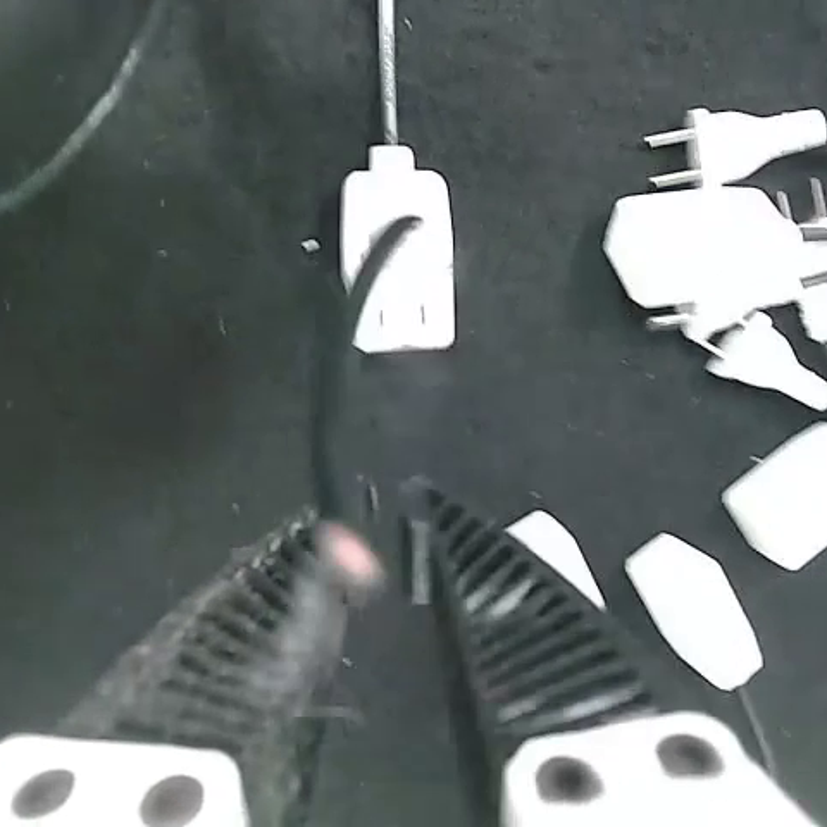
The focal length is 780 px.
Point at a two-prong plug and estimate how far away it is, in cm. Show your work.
Pixel: (731, 130)
Endpoints: (736, 111), (736, 181)
Apparent size = 181 - 111 = 70 px
True size ≈ 2.1 cm
Distance = focal length × true size / apparent size = 780 × 2.1 / 70 = 23.4 cm
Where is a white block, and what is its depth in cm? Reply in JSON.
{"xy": [712, 248], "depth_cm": 22.8}
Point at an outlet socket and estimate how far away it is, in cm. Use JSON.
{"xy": [400, 259], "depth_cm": 22.0}
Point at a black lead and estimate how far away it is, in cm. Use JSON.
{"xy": [333, 379], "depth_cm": 24.1}
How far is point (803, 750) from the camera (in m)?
0.317
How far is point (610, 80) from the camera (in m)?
0.238
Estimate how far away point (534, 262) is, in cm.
24.6
